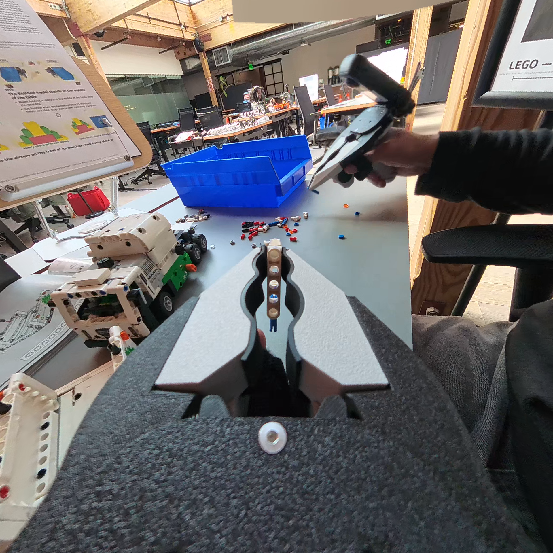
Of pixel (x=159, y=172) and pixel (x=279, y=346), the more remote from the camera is pixel (x=159, y=172).
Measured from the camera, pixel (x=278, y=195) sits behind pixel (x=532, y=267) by 15 centimeters.
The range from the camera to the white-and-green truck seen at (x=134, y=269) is 22 centimeters.
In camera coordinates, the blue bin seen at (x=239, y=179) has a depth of 47 centimeters.
